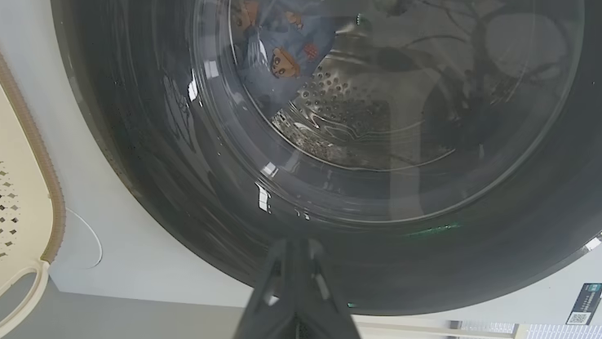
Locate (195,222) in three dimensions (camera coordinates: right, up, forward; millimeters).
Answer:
(-96, -49, 368)

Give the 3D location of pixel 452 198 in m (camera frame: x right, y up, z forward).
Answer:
(0.135, -0.026, 0.354)

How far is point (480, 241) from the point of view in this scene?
0.352m

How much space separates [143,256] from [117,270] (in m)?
0.055

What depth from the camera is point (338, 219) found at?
380mm

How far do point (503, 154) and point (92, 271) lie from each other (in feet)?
1.600

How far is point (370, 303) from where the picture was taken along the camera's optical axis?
38.9cm

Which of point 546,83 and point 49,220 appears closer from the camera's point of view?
point 546,83

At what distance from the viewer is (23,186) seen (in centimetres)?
40.2

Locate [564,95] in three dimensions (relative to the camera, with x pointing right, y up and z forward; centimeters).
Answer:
(19.3, 5.4, 28.7)

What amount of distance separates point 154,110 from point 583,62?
0.324m

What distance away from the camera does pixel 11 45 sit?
0.356 m

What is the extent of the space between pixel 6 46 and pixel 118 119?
13.5 centimetres

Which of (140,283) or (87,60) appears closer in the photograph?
(87,60)

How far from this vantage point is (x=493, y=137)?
1.084 ft

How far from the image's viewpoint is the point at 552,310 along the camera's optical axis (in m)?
0.416

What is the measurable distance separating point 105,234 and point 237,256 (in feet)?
0.599

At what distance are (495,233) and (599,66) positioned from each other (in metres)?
0.153

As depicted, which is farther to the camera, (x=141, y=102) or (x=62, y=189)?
(x=62, y=189)

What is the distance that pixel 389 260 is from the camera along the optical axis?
1.234ft

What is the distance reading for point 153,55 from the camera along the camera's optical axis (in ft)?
1.030
